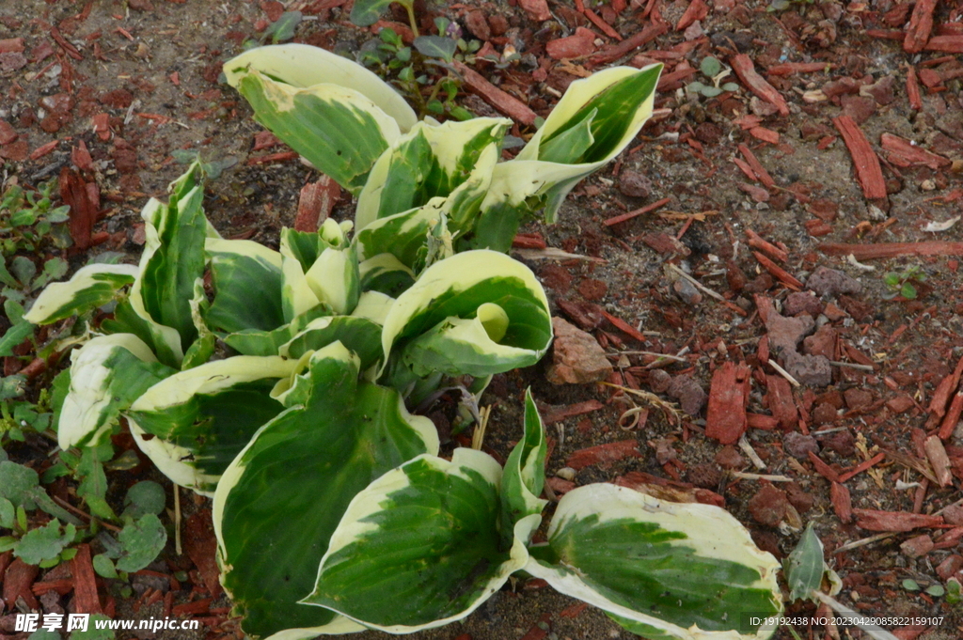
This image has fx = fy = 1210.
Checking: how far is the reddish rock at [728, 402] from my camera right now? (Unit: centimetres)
The reddish rock at [728, 402] sits about 59.1cm away.
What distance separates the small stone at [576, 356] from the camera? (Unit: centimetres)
59.6cm from the camera.
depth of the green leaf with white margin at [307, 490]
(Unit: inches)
The depth is 19.6in.
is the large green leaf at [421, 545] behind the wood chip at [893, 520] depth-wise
No.
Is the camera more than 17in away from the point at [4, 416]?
Yes.
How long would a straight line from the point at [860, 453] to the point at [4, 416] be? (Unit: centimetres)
Somewhere around 40.7cm.
